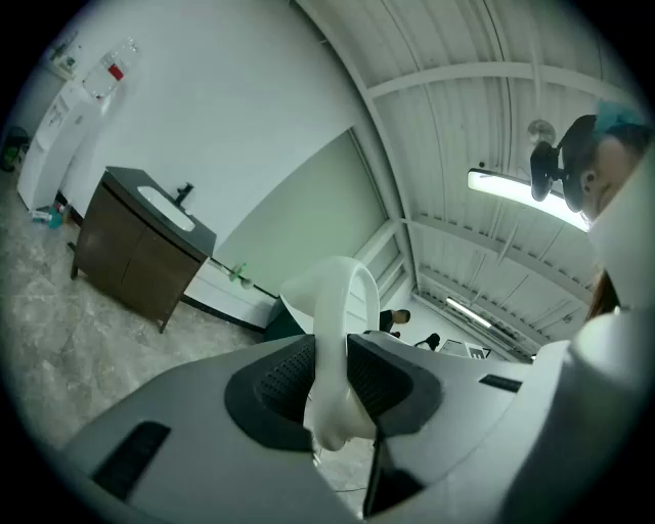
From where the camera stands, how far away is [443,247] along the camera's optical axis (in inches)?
94.54

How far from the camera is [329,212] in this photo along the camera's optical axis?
1805 mm

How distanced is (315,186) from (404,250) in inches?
89.59

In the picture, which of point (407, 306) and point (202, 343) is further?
point (407, 306)

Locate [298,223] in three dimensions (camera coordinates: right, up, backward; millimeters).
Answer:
(-337, 405, -1647)

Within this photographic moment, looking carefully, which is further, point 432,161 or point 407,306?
point 407,306

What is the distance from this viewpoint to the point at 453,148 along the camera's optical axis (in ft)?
3.617

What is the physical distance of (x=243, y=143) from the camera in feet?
2.995

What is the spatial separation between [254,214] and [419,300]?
4973 mm

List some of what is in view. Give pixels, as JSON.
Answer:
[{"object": "soap dish", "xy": [335, 329]}]

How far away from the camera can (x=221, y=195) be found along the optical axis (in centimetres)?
99.7

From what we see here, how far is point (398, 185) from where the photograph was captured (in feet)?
6.204

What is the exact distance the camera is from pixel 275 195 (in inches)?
54.19

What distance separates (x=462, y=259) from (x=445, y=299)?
2.006 m

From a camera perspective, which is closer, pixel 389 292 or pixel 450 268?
pixel 450 268

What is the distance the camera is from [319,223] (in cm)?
180.4

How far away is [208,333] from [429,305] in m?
5.144

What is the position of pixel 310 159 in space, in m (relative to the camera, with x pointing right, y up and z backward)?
(-0.188, 1.029, -1.395)
